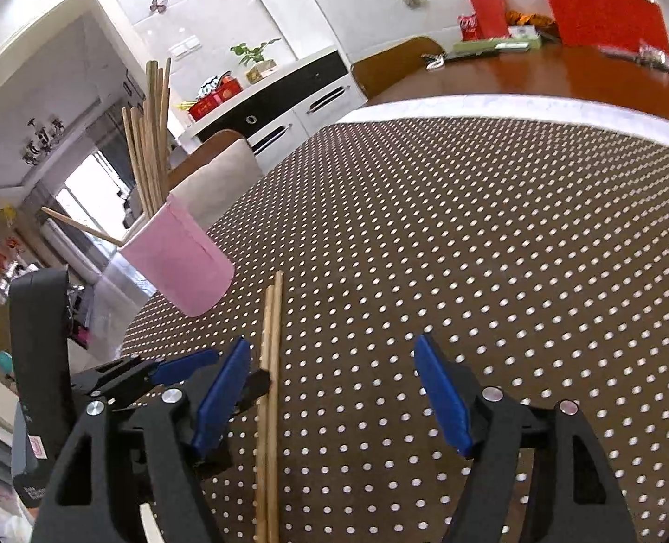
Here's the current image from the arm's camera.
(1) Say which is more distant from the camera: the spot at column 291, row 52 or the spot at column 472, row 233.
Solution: spot at column 291, row 52
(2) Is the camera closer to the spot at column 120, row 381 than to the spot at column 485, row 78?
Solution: yes
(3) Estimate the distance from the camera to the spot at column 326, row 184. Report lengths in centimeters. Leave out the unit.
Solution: 33.6
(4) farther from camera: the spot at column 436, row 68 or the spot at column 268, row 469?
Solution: spot at column 436, row 68
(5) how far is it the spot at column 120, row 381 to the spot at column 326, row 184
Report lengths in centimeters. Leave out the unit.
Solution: 29.6
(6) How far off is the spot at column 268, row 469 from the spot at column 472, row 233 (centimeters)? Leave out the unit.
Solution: 20.6
